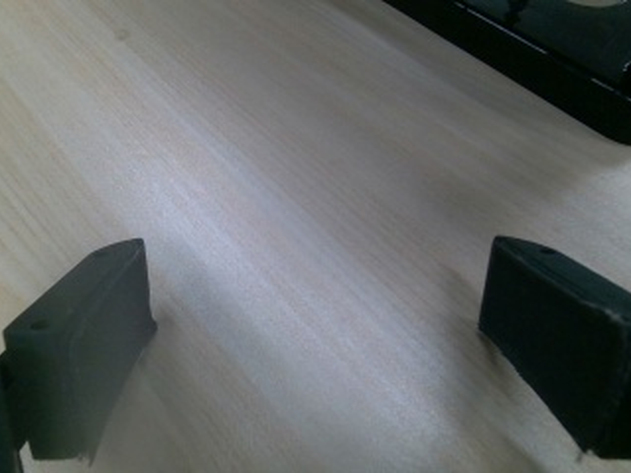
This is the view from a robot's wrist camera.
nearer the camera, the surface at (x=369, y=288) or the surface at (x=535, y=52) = the surface at (x=369, y=288)
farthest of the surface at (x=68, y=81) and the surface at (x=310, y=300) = the surface at (x=68, y=81)
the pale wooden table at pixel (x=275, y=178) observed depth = 123mm
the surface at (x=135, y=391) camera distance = 92mm
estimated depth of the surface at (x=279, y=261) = 110mm
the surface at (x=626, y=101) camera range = 128mm
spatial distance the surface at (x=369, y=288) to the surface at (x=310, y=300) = 15mm
